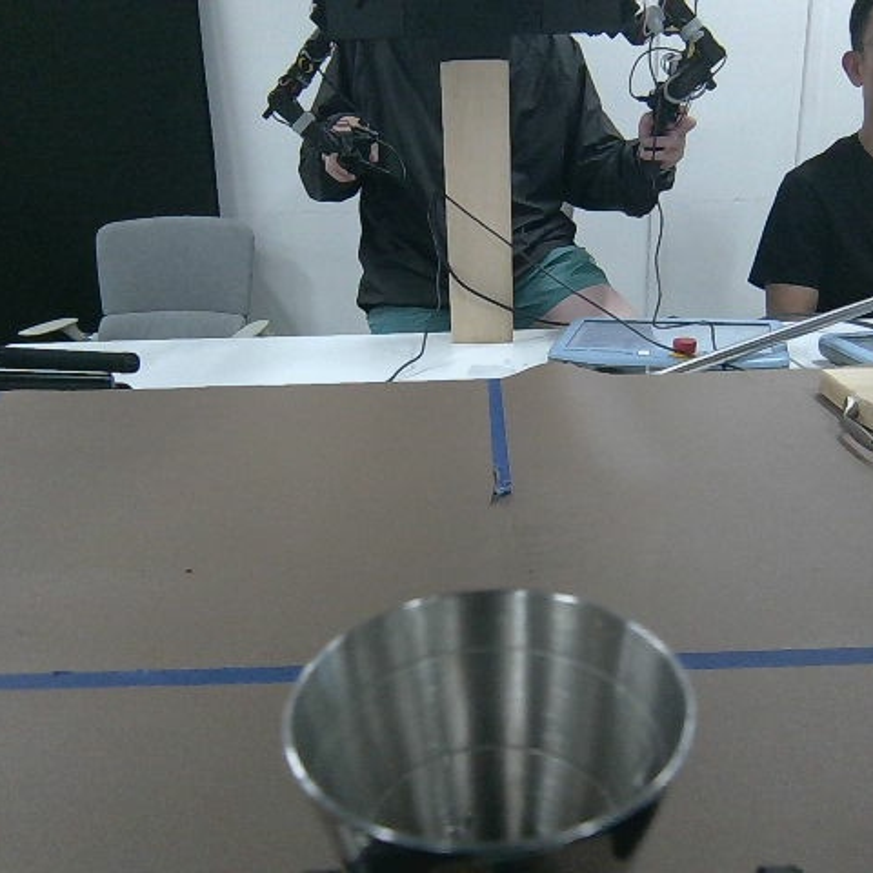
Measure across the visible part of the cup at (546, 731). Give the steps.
True size ≈ 4.6 cm
Opposite edges: (282, 731), (692, 731)
Apparent size = 692 - 282 = 410 px
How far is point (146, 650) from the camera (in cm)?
32.5
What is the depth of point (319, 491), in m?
0.469
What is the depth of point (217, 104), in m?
2.323
